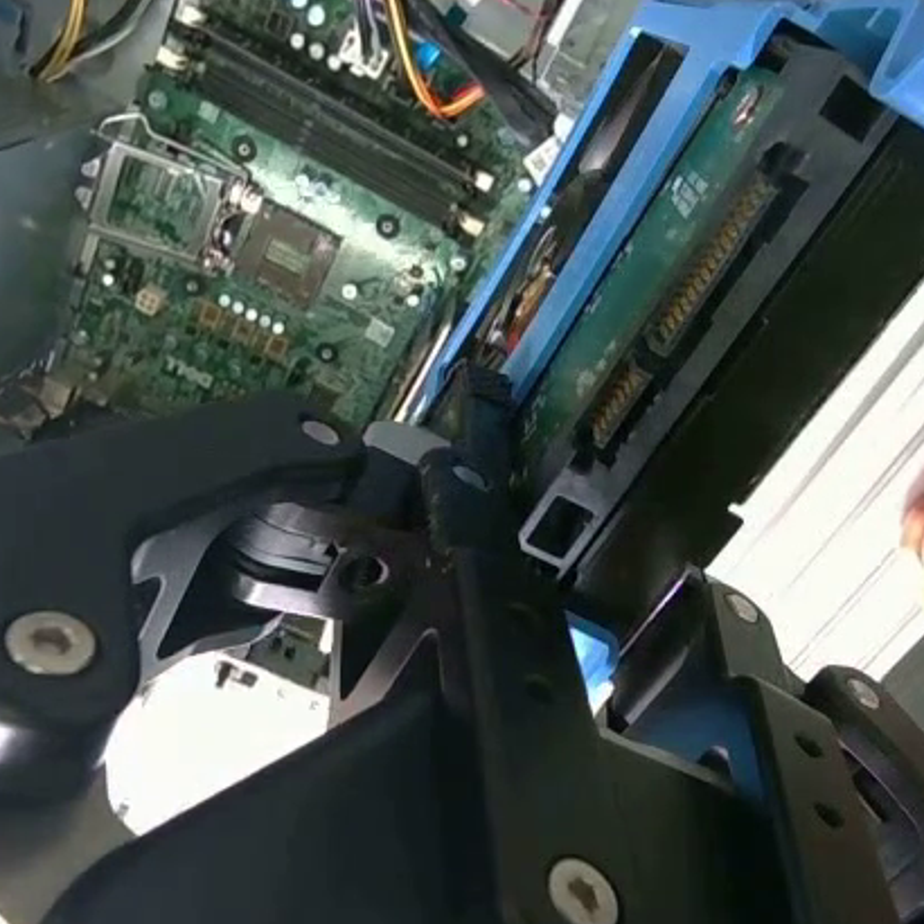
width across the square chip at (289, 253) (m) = 0.041
